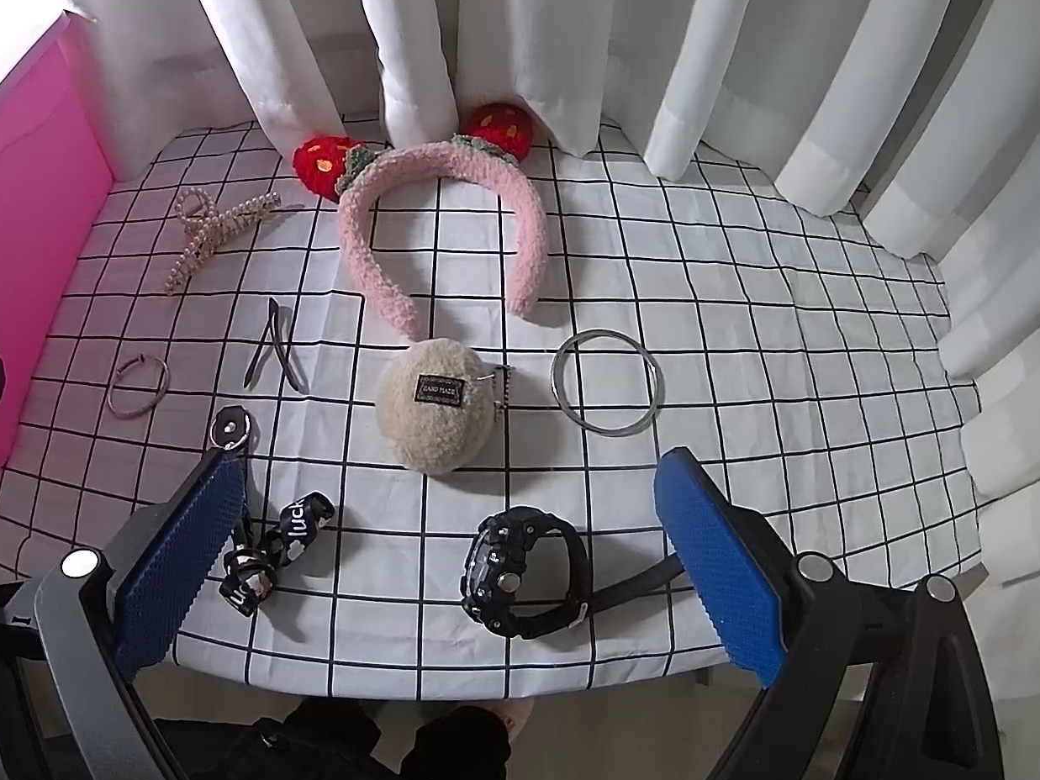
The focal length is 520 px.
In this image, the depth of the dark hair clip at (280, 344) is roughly 13 in.
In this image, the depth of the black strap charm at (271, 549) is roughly 10 in.
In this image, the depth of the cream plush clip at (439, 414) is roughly 11 in.
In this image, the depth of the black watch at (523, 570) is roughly 9 in.
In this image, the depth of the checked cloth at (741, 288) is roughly 14 in.
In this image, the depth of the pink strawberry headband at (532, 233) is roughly 14 in.
